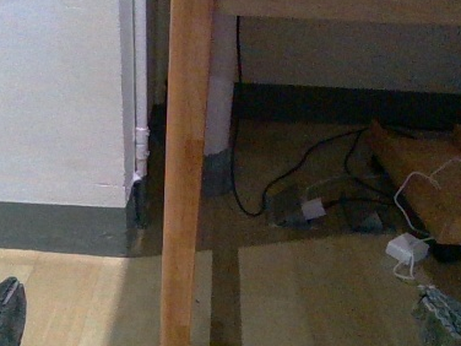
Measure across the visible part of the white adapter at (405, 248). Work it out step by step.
Real span ~ 6.8 cm
Endpoints: (391, 240), (423, 258)
Span in the image = sqrt((423 - 391)**2 + (258 - 240)**2) = 37 px
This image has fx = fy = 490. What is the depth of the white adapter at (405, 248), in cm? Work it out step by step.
Distance from the camera = focal length * real span / span in the image = 490 * 6.8 / 37 = 90.1 cm
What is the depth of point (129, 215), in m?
0.896
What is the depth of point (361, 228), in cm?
103.1
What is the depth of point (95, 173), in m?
0.828
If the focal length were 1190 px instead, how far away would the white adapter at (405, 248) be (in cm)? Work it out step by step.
Distance from the camera = focal length * real span / span in the image = 1190 * 6.8 / 37 = 218.7 cm
